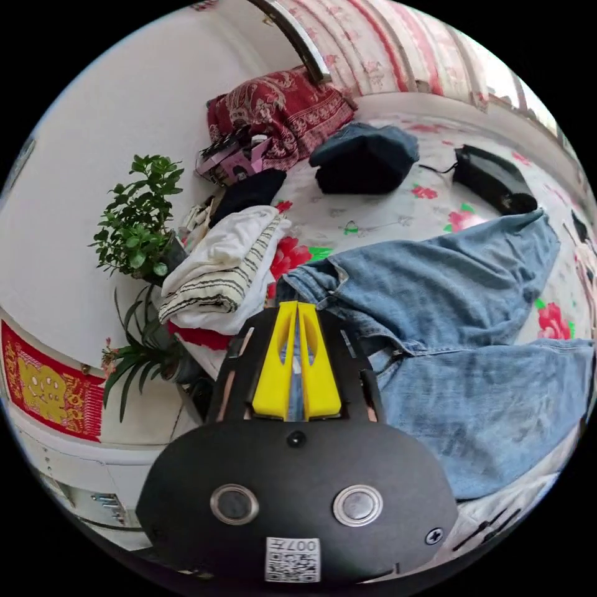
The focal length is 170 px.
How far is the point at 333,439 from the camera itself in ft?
0.150

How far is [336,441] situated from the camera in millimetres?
45

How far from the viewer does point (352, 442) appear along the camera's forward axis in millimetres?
44
